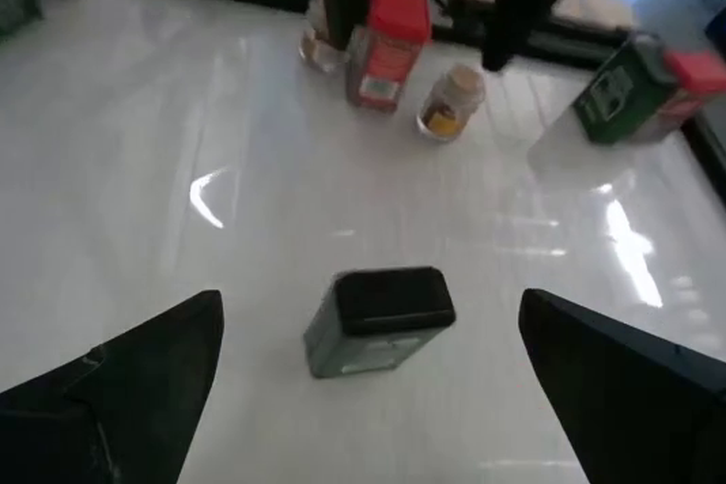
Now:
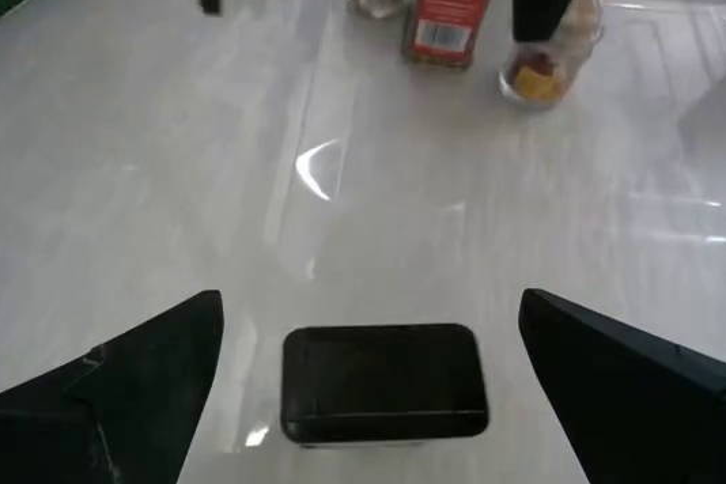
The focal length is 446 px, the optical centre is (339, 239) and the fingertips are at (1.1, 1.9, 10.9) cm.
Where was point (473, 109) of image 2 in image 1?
[396, 143]
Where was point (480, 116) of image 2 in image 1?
[400, 149]
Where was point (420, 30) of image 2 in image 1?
[364, 84]
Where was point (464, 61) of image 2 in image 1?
[392, 108]
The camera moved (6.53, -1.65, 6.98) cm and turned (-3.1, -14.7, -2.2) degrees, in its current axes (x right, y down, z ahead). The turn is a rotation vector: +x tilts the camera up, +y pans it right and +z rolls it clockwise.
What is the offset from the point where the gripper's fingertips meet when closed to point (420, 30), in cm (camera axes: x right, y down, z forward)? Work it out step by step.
Same point in image 1: (364, 84)
Lens distortion: small
With the camera's turn undone = (364, 84) rotated by (3.1, 14.7, 2.2) degrees = (492, 51)
Disparity in x = 492 - 420 = 72 px
Pixels from centre = 492 - 339 = 153 px
Depth = (focal length * move right - pixels from centre * move ahead) / disparity = (446 * 6.53 - 153 * 6.98) / 72 = (2912.38 - 1067.94) / 72 = 1844.44 / 72 = 25.6 cm
Right of the camera = (x - centre x) * depth / focal length = (420 - 339) * 25.6 / 446 = 4.6 cm
Down from the camera = (y - centre y) * depth / focal length = (30 - 239) * 25.6 / 446 = -12.0 cm
From the fingertips = (right, down, depth) - fingertips = (4.6, -12.0, 25.6) - (1.1, 1.9, 10.9) = (3.5, -13.9, 14.7) cm
If I closed now, would that point be between the fingertips? no
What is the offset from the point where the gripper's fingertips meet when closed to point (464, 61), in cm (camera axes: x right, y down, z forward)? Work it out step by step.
Same point in image 1: (392, 108)
Lens distortion: small
With the camera's turn undone = (392, 108) rotated by (3.1, 14.7, 2.2) degrees = (523, 76)
Disparity in x = 523 - 464 = 59 px
Pixels from centre = 523 - 339 = 184 px
Depth = (focal length * move right - pixels from centre * move ahead) / disparity = (446 * 6.53 - 184 * 6.98) / 59 = (2912.38 - 1284.32) / 59 = 1628.06 / 59 = 27.6 cm
Right of the camera = (x - centre x) * depth / focal length = (464 - 339) * 27.6 / 446 = 7.7 cm
Down from the camera = (y - centre y) * depth / focal length = (61 - 239) * 27.6 / 446 = -11.0 cm
From the fingertips = (right, down, depth) - fingertips = (7.7, -11.0, 27.6) - (1.1, 1.9, 10.9) = (6.6, -12.9, 16.7) cm
If I closed now, would that point be between the fingertips? no
